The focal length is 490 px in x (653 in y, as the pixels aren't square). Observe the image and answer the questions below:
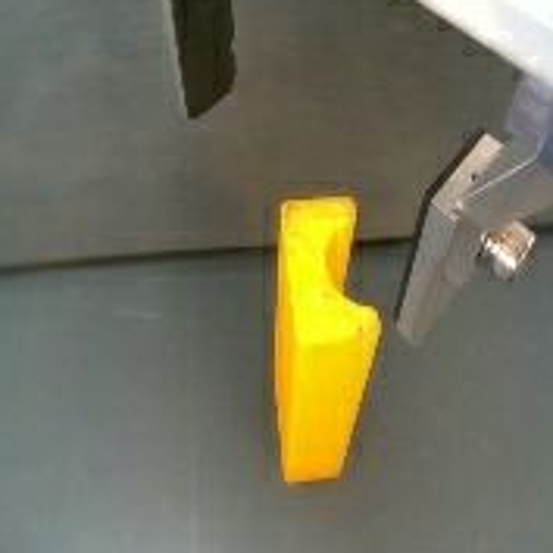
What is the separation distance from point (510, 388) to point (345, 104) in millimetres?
152

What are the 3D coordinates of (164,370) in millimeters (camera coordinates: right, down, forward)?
(-61, 38, 265)

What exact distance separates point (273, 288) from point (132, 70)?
4.82 inches

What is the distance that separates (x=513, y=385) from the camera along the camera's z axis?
267 millimetres

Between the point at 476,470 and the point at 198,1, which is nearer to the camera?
the point at 198,1

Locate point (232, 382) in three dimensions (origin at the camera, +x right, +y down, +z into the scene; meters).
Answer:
(-0.023, 0.043, 0.263)

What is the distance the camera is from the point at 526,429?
255 mm

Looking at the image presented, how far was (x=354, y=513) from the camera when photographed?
0.233 m

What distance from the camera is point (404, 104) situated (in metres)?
0.288

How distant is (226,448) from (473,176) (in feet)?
0.561

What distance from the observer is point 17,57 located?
10.46 inches

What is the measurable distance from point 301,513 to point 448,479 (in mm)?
75

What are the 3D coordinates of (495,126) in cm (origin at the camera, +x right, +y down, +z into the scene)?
(13.3, -6.8, 29.5)

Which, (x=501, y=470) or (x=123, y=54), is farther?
(x=123, y=54)

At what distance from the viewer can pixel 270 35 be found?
0.905 ft

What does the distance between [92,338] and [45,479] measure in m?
0.061

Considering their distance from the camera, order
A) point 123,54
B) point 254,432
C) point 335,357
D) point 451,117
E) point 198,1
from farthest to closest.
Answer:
point 451,117
point 123,54
point 254,432
point 335,357
point 198,1

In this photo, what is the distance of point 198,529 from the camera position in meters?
0.227

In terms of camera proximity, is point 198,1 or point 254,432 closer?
point 198,1

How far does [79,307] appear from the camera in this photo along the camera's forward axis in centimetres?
28.1

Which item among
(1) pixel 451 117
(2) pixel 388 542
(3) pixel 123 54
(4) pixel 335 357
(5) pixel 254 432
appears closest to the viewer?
(4) pixel 335 357

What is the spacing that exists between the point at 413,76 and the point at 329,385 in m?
0.171

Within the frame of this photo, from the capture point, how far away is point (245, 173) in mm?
287
